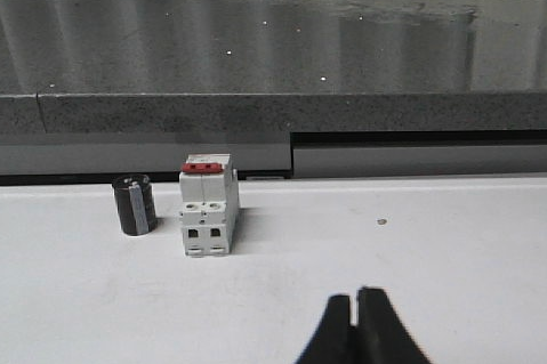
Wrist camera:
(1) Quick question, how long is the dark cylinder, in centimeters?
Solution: 5.2 centimeters
